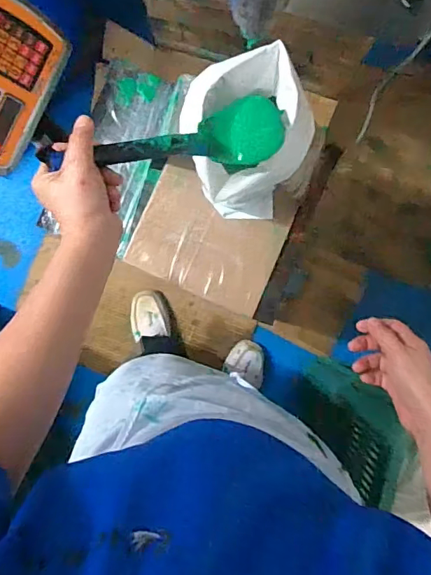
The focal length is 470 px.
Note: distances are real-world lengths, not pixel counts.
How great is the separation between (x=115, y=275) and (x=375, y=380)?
29.87 inches

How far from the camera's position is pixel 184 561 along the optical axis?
242mm

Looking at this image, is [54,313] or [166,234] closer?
[54,313]

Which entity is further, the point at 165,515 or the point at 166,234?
the point at 166,234

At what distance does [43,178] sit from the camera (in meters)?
0.408

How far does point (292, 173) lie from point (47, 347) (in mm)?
356

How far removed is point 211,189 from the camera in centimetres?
53.9

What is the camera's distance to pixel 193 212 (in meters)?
0.739

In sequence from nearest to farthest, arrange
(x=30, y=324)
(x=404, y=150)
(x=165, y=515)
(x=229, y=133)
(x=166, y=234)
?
(x=165, y=515) → (x=30, y=324) → (x=229, y=133) → (x=166, y=234) → (x=404, y=150)

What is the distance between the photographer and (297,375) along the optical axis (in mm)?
1234

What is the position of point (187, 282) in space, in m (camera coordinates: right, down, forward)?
(-0.047, -0.015, 0.742)

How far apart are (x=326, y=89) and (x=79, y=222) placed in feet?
2.559

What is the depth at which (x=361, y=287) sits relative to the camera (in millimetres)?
1326

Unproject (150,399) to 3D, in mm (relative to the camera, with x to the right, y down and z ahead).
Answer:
(-76, 122, 560)

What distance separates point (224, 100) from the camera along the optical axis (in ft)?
1.755

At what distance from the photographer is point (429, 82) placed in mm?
1175

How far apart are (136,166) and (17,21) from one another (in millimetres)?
265

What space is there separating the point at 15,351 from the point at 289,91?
1.306ft

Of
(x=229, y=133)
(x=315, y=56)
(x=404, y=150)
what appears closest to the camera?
(x=229, y=133)

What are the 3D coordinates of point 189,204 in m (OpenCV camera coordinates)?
(-0.044, -0.138, 0.738)

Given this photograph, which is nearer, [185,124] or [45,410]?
[45,410]

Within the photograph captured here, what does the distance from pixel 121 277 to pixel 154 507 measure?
0.941 m

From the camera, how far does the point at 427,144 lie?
1.257 meters
